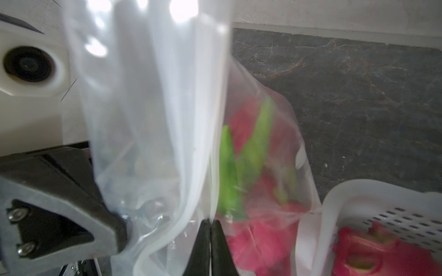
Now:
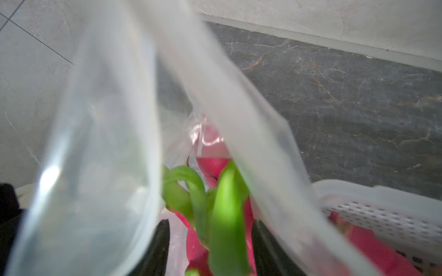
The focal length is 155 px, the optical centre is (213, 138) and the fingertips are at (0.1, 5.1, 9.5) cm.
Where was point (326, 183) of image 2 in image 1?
[361, 183]
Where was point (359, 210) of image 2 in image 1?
[409, 222]
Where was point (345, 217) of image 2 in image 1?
[393, 231]
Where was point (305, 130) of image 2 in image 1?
[349, 134]
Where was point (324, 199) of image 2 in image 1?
[359, 201]
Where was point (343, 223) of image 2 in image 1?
[386, 233]
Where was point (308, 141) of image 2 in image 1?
[352, 146]
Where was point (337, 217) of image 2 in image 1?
[380, 227]
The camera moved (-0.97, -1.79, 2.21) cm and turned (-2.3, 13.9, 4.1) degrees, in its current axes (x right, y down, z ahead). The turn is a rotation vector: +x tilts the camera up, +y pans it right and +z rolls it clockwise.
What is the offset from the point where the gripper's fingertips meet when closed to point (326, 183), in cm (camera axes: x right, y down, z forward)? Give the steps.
Same point in image 1: (361, 183)
Lens distortion: small
Without the rotation = (361, 183) rotated by (2.3, -13.9, -4.1) degrees = (303, 162)
Shift in x = 303 − 326 = -23 px
Pixels from centre = 303 − 213 = 90 px
Depth = (focal length × move right − pixels from centre × move ahead) / shift = (155 × (-0.97) − 90 × 2.21) / (-23) = (-150.35 − 198.9) / (-23) = -349.25 / (-23) = 15.2 cm
Right of the camera ≈ 11.2 cm
Down from the camera ≈ 4.2 cm
From the fingertips = (right, down, depth) − fingertips = (11.2, 4.2, 15.2) − (0.1, 5.1, 9.5) = (11.1, -0.9, 5.7) cm
If I closed now, would that point be between the fingertips? no
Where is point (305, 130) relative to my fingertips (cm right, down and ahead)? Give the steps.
Same point in image 1: (349, 134)
Lens distortion: small
Without the rotation = (349, 134) rotated by (2.3, -13.9, -4.1) degrees = (293, 122)
Shift in x = 293 − 305 = -12 px
Pixels from centre = 293 − 213 = 80 px
Depth = (focal length × move right − pixels from centre × move ahead) / shift = (155 × (-0.97) − 80 × 2.21) / (-12) = (-150.35 − 176.8) / (-12) = -327.15 / (-12) = 27.3 cm
Right of the camera ≈ 16.4 cm
Down from the camera ≈ -1.3 cm
From the fingertips = (right, down, depth) − fingertips = (16.4, -1.3, 27.3) − (0.1, 5.1, 9.5) = (16.3, -6.4, 17.8) cm
If I closed now, would that point be between the fingertips? no
